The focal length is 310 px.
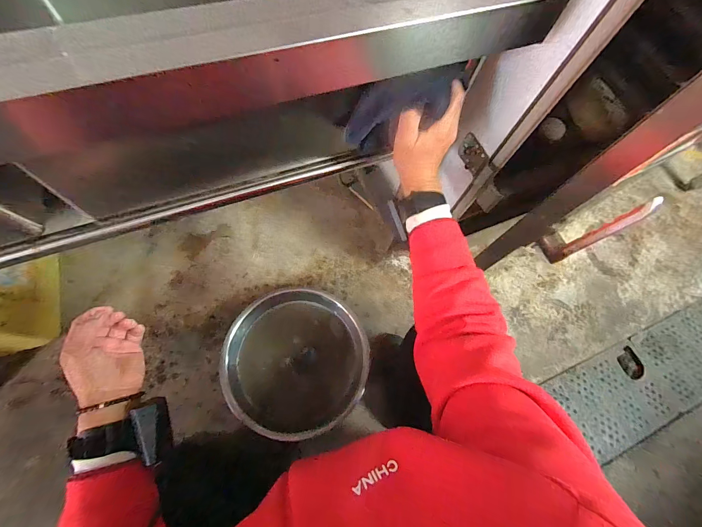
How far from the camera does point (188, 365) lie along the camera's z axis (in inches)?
33.91

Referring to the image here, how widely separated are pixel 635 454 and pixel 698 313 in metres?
0.539

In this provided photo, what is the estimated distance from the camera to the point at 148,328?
0.882 m

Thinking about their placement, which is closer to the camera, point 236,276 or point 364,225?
point 236,276

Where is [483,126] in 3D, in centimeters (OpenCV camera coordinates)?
(22.6, -23.3, 52.4)

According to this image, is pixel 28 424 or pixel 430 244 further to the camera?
pixel 28 424

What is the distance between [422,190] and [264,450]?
2.705 ft

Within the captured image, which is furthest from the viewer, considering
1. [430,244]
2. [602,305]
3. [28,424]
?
[602,305]

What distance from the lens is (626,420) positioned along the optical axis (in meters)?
0.912

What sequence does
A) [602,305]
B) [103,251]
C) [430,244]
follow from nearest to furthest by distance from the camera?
[430,244] < [103,251] < [602,305]

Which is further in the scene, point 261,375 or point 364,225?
point 364,225

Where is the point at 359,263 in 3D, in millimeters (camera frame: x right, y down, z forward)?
(26, 1, 1003)

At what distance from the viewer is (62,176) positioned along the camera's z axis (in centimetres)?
50.5

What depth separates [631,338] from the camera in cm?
100.6

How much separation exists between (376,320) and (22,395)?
3.116ft

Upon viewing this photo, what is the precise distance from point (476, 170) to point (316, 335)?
579 millimetres

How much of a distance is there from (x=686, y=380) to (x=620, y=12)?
1.185 meters

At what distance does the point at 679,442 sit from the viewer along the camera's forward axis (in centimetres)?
90.5

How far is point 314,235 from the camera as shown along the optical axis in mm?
1040

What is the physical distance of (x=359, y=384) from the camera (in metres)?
0.792

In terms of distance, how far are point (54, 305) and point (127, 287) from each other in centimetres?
17.1

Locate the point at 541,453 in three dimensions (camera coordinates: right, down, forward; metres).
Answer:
(0.135, 0.135, 0.218)

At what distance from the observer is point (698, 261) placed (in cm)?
112.7
